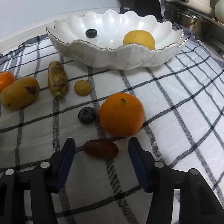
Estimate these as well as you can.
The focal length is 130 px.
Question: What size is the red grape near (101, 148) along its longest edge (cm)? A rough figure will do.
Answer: Maybe 3 centimeters.

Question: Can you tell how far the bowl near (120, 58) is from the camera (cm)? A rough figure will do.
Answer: Roughly 15 centimeters.

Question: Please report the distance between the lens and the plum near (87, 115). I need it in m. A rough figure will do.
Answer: Somewhere near 0.14 meters.

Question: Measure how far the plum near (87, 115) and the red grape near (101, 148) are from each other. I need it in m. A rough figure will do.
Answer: Around 0.04 meters, point to point.

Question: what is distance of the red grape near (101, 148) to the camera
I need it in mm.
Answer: It's 114 millimeters away.

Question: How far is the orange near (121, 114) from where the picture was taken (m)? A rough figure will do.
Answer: The depth is 0.11 meters.

